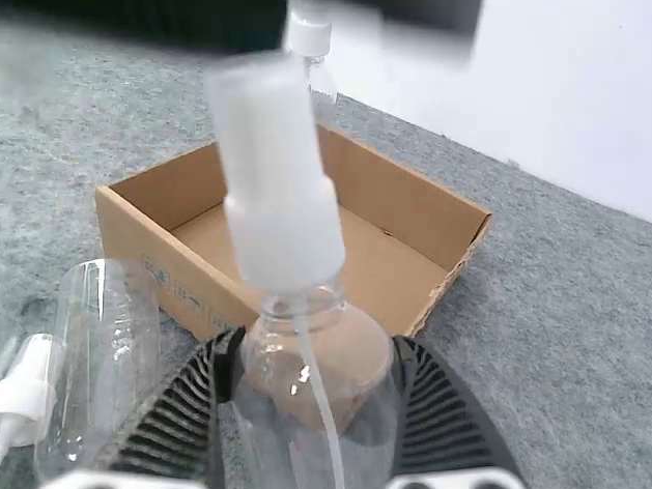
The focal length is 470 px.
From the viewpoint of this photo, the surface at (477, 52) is 0.41m away.
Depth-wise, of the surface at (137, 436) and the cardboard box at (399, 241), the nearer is the surface at (137, 436).
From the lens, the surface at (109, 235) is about 0.24m away.
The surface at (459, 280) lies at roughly 0.31m from the camera.
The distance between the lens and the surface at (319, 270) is 0.09m.
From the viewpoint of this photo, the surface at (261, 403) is 0.10m away.
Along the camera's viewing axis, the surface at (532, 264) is 0.34m out.
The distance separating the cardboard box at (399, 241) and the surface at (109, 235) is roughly 0.18m.
